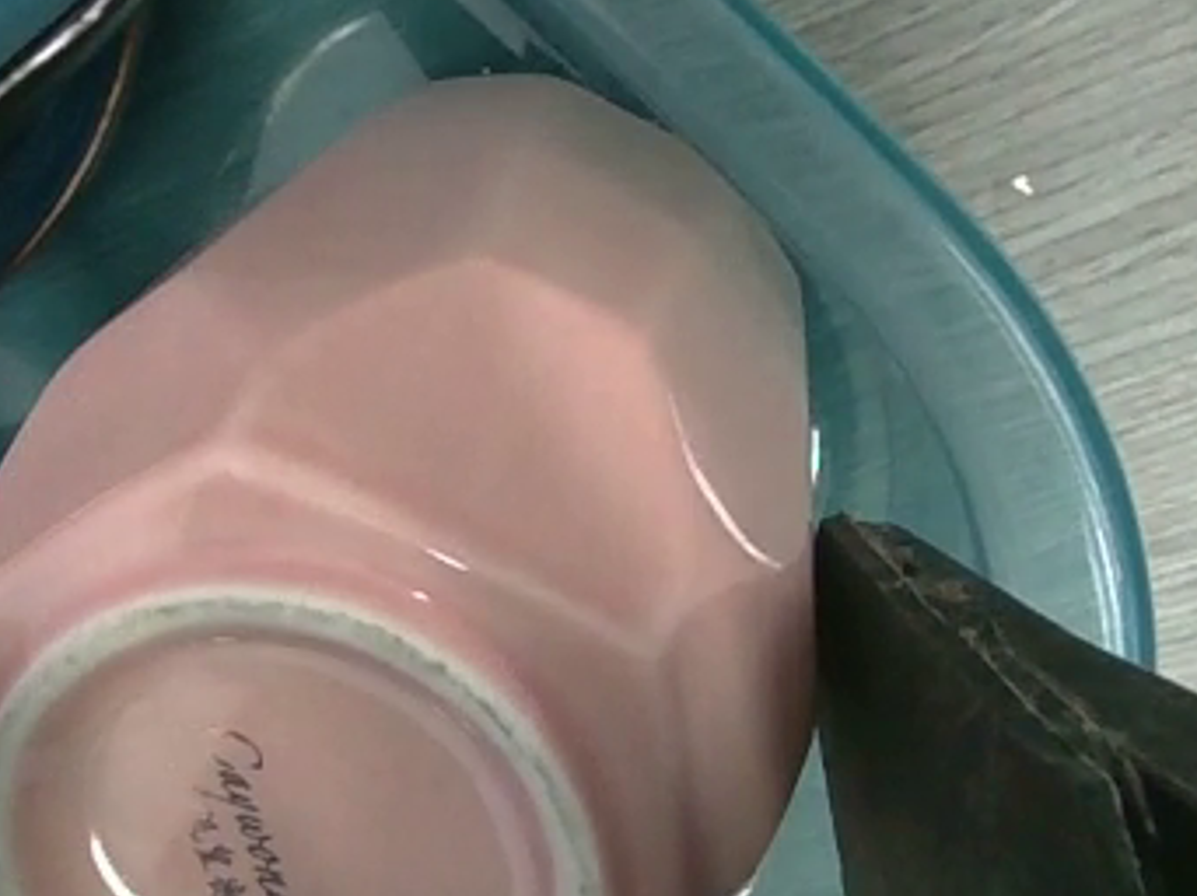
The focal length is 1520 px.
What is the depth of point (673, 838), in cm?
10.8
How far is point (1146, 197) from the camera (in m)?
0.218
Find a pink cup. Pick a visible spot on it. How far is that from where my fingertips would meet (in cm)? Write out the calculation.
Where the fingertips would meet: at (426, 547), depth ~ 14.9 cm
Pink cup: at (362, 680), depth ~ 10.3 cm
Ahead = object depth - fingertip depth = 10.3 - 14.9 = -4.6 cm
Right of the fingertips ~ -0.3 cm
Down from the fingertips ~ 0.3 cm
Distance = sqrt(ahead**2 + right**2 + down**2) = sqrt((-4.6)**2 + (-0.3)**2 + 0.3**2) = 4.6 cm
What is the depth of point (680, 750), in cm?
10.8
